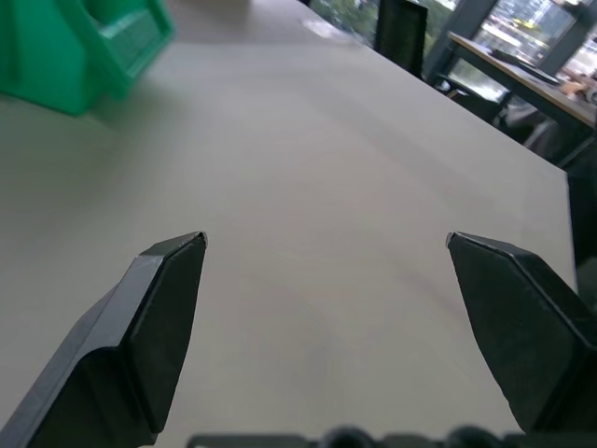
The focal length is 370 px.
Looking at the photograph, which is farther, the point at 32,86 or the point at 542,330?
the point at 32,86

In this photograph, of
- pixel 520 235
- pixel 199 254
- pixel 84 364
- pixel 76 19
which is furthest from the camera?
pixel 520 235

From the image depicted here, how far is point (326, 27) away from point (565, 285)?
704 millimetres

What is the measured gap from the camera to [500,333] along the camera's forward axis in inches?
3.12

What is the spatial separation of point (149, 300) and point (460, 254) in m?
0.079

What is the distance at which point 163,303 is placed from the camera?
0.237 feet

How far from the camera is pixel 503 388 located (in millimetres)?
78

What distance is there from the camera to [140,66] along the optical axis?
8.37 inches

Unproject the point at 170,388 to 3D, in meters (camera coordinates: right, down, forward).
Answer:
(-0.027, 0.034, 0.076)

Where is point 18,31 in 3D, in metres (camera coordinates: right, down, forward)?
(-0.131, -0.091, 0.169)

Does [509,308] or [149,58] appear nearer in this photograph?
[509,308]

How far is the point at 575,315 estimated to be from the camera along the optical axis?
0.065m

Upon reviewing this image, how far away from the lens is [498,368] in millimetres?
80

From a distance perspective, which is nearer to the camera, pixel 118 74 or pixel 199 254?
pixel 199 254

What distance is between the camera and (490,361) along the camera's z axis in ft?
0.272

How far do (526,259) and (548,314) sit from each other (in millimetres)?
15

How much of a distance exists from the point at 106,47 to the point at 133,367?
0.587 ft

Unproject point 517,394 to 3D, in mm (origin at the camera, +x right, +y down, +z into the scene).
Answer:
(45, 35, 74)

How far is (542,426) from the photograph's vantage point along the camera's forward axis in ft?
0.220

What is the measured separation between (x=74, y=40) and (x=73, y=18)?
10 mm

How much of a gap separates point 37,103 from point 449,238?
0.715ft

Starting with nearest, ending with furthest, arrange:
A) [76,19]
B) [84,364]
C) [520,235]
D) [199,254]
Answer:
[84,364], [199,254], [76,19], [520,235]

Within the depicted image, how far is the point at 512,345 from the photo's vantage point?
0.247 feet
